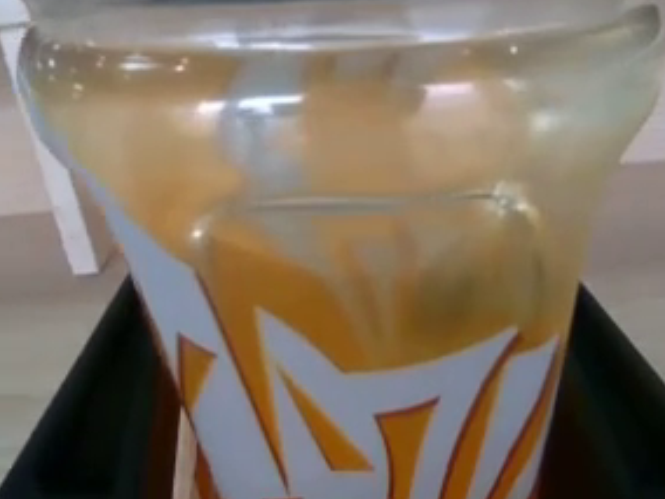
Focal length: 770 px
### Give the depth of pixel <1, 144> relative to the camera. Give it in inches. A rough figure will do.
22in

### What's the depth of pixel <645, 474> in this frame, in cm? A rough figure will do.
8cm

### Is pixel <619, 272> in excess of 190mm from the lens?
yes

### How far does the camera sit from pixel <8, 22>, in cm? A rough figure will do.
41cm

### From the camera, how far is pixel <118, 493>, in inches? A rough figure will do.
3in

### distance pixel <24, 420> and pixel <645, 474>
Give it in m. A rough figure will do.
0.33m

